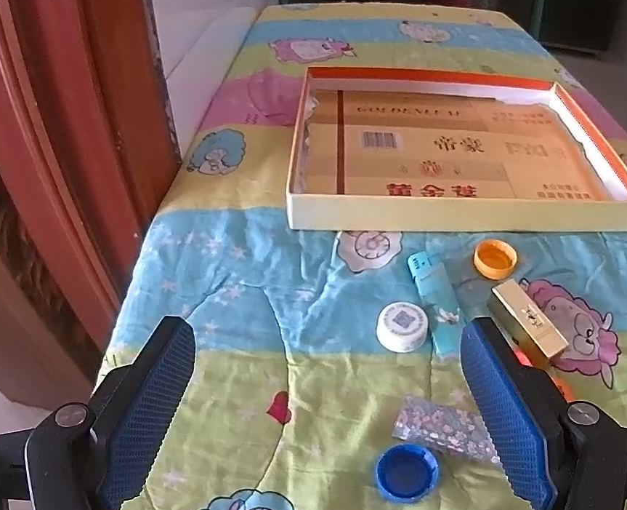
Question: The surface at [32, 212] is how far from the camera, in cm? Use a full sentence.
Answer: The range from the camera to the surface at [32, 212] is 34.8 cm.

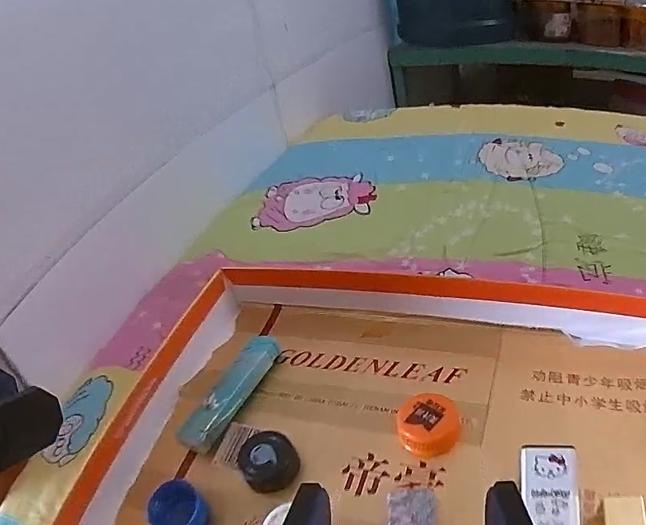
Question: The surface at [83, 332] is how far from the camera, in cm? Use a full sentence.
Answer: The range from the camera to the surface at [83, 332] is 35.3 cm.

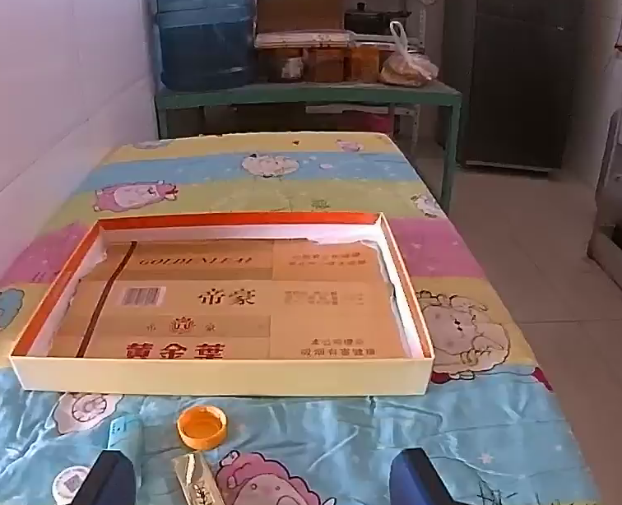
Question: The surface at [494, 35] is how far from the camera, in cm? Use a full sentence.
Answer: The range from the camera to the surface at [494, 35] is 204.6 cm.

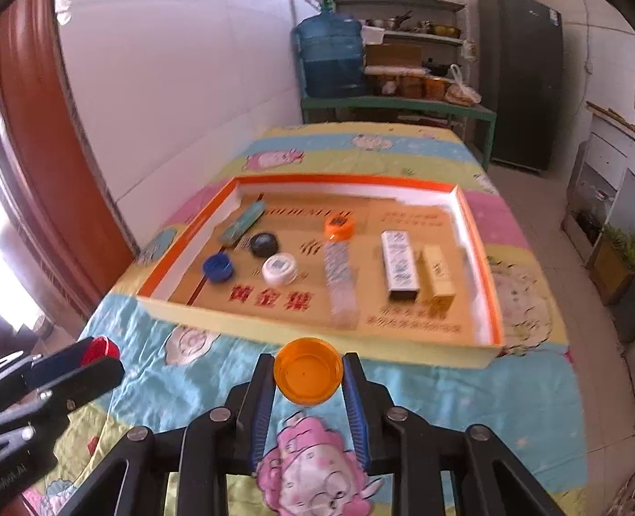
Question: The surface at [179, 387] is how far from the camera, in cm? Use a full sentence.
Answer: The range from the camera to the surface at [179, 387] is 17.7 cm.

